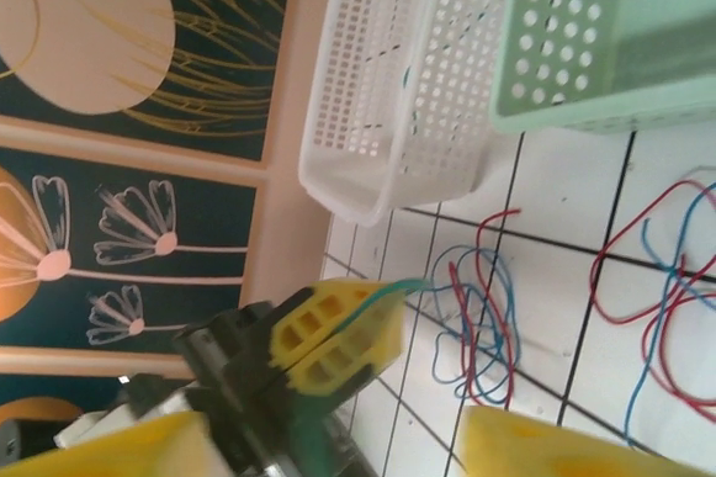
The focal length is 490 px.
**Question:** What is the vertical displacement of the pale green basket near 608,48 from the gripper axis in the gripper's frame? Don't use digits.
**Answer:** Up fifty-two millimetres

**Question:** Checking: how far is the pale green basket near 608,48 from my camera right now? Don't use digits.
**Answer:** Three hundred eleven millimetres

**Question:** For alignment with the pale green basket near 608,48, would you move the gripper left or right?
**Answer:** Right

